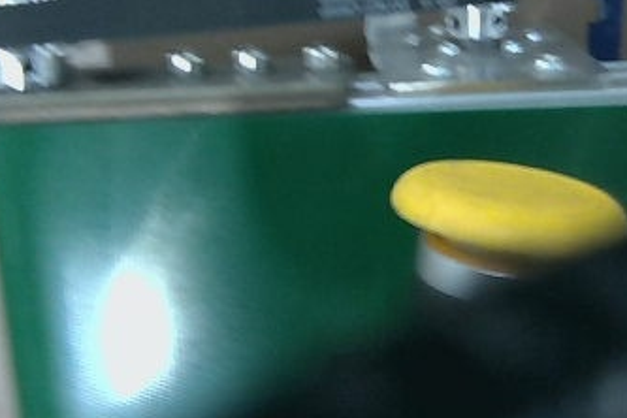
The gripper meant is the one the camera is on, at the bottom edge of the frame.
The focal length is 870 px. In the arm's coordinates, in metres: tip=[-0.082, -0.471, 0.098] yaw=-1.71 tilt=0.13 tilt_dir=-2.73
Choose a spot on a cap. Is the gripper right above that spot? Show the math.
Cap: at (511, 208)
Where the gripper would land: (420, 202)
Error right in the picture: about 0.008 m
Error up in the picture: about 0.034 m
Picture right, in the arm's axes = (cos(yaw), sin(yaw)) = (cos(-1.71), sin(-1.71)) = (-0.139, -0.990)
Picture up, in the arm's axes = (-sin(yaw), cos(yaw)) = (0.990, -0.139)
Move = error right * picture right + error up * picture up = 0.008 * (-0.139, -0.990) + 0.034 * (0.990, -0.139) = (0.033, -0.013) m
Goal = tip + move = (-0.082, -0.471) + (0.033, -0.013) = (-0.049, -0.484) m
Length of the move = sqrt(0.033^2 + (-0.013)^2) = 0.035 m
Lined up (within 0.02 m)? 0.035 >= 0.02, so no
